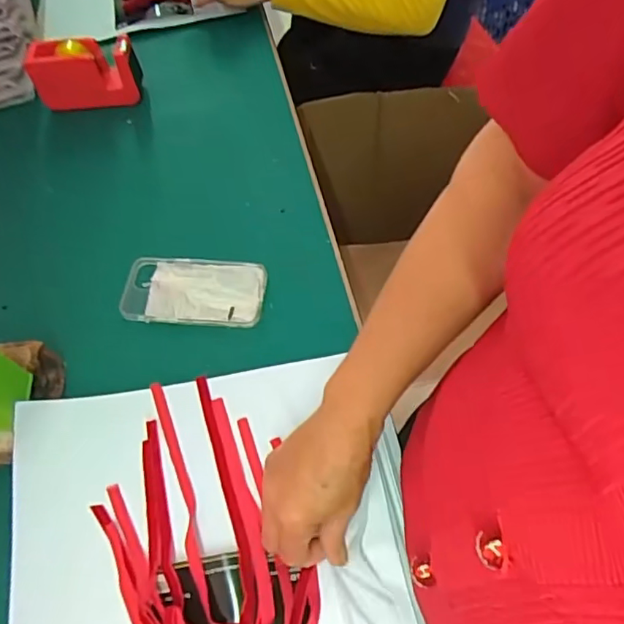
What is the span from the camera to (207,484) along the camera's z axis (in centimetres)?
47.1

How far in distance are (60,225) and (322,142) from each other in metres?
0.522

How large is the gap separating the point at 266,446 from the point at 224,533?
7.7 centimetres

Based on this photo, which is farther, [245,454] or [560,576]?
[245,454]

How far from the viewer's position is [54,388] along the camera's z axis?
1.810 ft

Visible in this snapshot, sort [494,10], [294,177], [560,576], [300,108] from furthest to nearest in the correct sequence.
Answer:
[494,10] > [300,108] > [294,177] > [560,576]

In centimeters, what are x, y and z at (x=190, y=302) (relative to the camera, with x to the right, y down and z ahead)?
(-12.9, -1.0, 60.0)

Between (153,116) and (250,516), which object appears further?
(153,116)

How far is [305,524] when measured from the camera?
387 millimetres

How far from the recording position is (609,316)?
0.165 metres

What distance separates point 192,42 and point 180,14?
0.212 ft

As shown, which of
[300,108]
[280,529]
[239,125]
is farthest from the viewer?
[300,108]

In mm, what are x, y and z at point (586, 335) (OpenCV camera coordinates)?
(84, 7, 174)

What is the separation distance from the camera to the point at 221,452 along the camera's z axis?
0.485 meters

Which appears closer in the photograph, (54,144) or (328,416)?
(328,416)

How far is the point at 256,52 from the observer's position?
782mm

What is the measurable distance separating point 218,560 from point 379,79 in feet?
2.838

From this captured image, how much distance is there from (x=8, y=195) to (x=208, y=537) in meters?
0.561

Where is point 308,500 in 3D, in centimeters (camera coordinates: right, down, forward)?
(-0.2, 12.9, 38.6)

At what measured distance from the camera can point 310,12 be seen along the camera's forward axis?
82.4cm

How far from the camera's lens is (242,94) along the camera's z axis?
0.748 metres

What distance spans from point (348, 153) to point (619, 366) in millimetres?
1002

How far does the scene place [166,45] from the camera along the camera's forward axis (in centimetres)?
83.3
